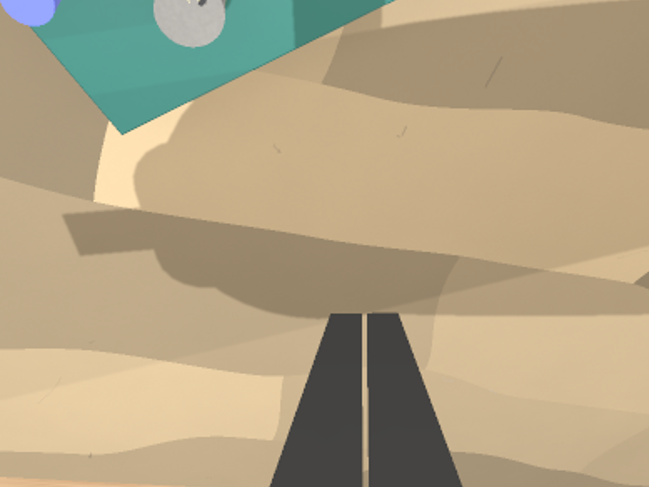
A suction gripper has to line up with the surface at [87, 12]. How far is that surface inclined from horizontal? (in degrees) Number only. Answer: 0
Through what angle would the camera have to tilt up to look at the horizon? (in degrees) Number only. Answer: 47
